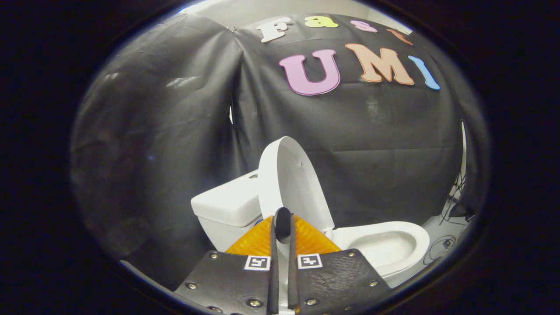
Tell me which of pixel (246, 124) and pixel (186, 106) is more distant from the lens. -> pixel (246, 124)
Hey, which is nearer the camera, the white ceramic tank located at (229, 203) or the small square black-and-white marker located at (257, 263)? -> small square black-and-white marker
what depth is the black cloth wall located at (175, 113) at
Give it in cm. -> 39.5
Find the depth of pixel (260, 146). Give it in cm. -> 69.4
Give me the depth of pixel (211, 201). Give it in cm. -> 18.5
